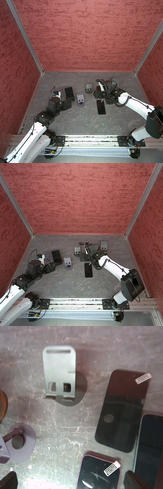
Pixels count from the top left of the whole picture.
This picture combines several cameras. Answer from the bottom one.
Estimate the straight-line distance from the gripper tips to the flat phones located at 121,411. I'd put it at 17.1 centimeters.
